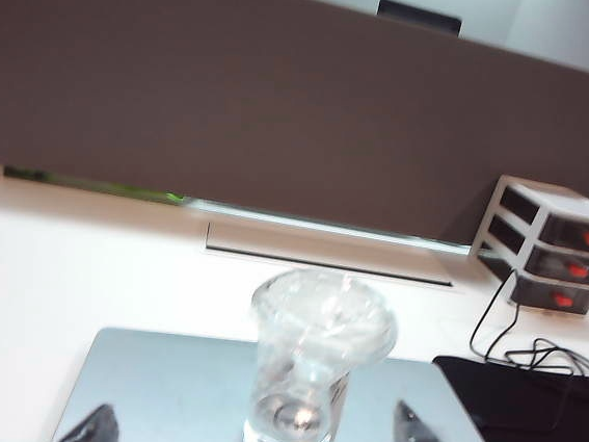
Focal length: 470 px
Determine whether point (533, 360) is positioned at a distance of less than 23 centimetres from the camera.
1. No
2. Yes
1
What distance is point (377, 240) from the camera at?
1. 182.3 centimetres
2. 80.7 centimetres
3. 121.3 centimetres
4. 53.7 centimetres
2
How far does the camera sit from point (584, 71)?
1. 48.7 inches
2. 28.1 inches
2
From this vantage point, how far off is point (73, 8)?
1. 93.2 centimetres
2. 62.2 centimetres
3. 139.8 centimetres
2
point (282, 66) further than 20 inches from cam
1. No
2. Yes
2
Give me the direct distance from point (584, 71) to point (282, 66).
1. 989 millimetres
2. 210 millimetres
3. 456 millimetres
3
